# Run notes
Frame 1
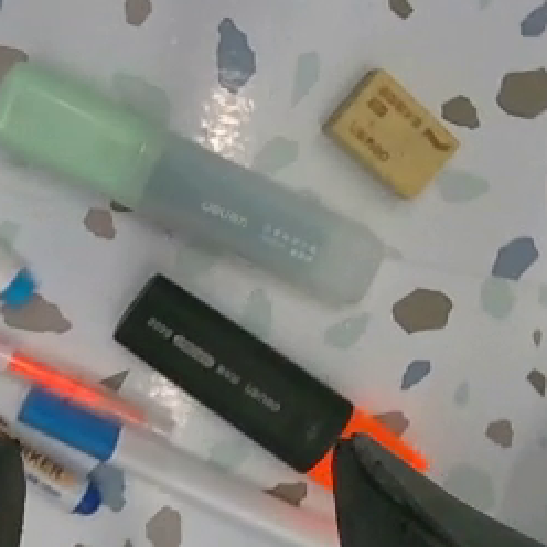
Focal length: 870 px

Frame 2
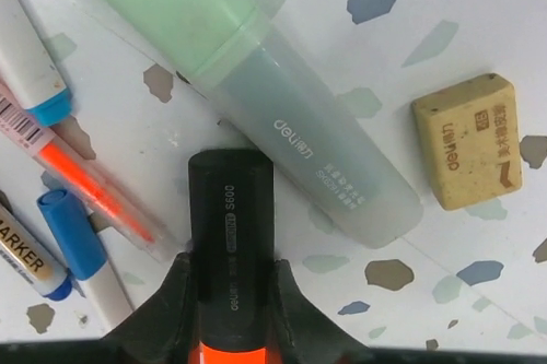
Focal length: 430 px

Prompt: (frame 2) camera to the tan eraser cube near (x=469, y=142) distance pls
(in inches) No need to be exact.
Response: From the lens, the tan eraser cube near (x=469, y=142) is about 4 inches away.

